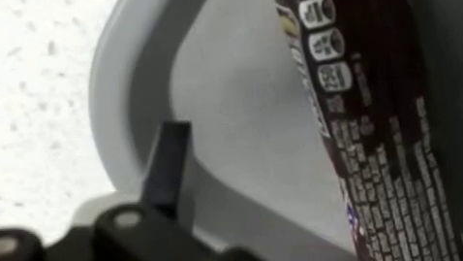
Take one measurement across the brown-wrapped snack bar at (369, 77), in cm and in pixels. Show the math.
Physical size ≈ 3.0 cm
Endpoints: (306, 92), (425, 65)
Apparent size = sqrt((425 - 306)^2 + (92 - 65)^2) = 122 px
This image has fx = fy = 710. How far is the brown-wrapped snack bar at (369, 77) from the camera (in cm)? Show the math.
Distance = focal length * physical size / apparent size = 710 * 3.0 / 122 = 17.5 cm
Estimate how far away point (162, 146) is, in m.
0.143
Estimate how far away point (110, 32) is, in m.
0.189
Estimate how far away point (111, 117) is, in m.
0.199
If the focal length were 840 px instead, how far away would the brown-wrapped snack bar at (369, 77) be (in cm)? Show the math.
Distance = focal length * physical size / apparent size = 840 * 3.0 / 122 = 20.7 cm
